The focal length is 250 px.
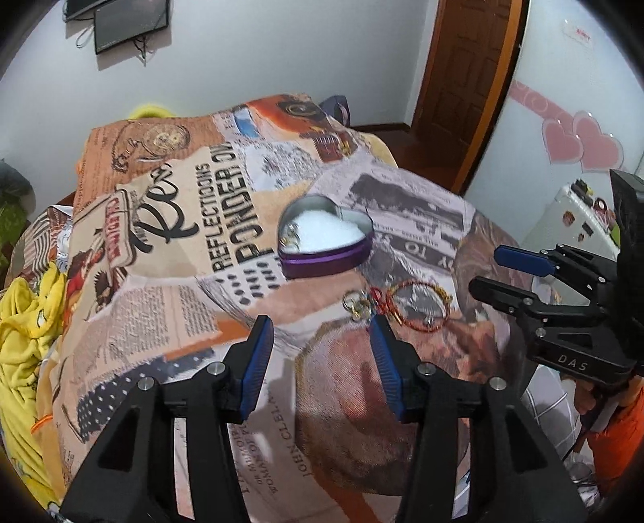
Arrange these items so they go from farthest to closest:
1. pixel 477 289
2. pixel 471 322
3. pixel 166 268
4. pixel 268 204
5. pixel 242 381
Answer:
pixel 268 204 → pixel 166 268 → pixel 471 322 → pixel 477 289 → pixel 242 381

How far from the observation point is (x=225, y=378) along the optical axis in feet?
0.236

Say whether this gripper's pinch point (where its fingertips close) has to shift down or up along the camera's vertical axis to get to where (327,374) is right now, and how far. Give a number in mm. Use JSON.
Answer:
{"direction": "down", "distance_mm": 53}

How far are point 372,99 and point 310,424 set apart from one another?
6.775 ft

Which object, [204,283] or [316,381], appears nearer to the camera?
[316,381]

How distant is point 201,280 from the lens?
233 millimetres

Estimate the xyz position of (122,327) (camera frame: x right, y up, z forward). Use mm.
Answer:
(-171, -58, 153)

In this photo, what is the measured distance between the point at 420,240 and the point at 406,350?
204 millimetres

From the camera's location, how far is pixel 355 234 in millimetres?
256

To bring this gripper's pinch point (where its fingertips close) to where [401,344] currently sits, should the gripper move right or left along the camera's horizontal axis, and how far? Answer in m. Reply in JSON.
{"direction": "right", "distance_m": 0.033}

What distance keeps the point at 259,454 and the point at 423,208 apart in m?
0.330

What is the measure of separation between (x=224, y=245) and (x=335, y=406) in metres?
0.209

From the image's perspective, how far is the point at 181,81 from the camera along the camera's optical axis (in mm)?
884

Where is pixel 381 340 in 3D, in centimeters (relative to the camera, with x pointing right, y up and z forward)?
(2.5, -3.5, 10.0)

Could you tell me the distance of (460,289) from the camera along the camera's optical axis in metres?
0.230

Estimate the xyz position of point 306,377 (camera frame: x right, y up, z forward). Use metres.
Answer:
(-0.012, -0.086, 0.167)

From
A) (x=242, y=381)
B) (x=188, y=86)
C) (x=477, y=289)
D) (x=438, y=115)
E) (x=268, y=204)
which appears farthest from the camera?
(x=438, y=115)

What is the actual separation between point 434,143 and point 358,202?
1.958 m

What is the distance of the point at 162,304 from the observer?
18.1 centimetres

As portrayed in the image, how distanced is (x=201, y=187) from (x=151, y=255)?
0.134m

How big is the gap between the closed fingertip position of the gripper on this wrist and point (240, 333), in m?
0.085

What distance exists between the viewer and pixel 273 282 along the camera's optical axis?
23.9cm

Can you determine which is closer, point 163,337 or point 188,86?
point 163,337

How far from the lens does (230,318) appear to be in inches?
7.65

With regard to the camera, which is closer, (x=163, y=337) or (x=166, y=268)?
(x=163, y=337)

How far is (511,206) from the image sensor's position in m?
0.931

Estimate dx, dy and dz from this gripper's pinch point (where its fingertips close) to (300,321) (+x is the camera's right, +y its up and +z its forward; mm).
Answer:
(-19, -19, 82)
